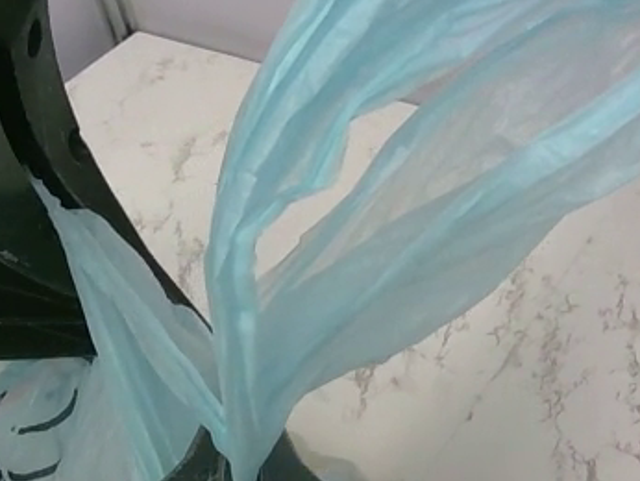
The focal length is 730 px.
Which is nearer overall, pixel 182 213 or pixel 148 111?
pixel 182 213

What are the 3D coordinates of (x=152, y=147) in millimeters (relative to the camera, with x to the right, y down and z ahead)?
(-163, -90, 704)

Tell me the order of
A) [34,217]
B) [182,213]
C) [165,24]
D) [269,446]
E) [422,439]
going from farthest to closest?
1. [165,24]
2. [182,213]
3. [422,439]
4. [34,217]
5. [269,446]

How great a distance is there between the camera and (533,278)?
0.523 metres

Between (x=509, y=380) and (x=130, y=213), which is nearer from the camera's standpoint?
(x=509, y=380)

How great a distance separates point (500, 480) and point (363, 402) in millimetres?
97

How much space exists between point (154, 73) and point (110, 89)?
0.171 feet

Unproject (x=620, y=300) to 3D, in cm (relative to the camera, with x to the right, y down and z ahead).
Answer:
(20.0, 4.1, 50.0)

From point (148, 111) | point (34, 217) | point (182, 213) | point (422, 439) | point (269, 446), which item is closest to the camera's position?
point (269, 446)

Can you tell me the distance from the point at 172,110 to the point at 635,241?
448 mm

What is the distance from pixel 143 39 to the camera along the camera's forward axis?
0.863 metres

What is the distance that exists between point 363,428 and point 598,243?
0.734ft

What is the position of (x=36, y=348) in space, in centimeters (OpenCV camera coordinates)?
(-8.1, 3.0, 19.7)

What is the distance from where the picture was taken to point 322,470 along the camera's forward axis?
17.00 inches

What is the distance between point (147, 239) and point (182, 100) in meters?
0.206

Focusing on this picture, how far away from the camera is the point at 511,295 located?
51.4 cm

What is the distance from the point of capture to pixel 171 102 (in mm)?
757

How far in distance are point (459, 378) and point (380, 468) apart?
82mm

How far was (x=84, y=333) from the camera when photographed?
19.7 centimetres

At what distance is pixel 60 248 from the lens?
17.1cm

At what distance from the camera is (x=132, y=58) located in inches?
32.97

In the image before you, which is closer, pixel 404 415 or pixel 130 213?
pixel 404 415

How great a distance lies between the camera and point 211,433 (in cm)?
12.1
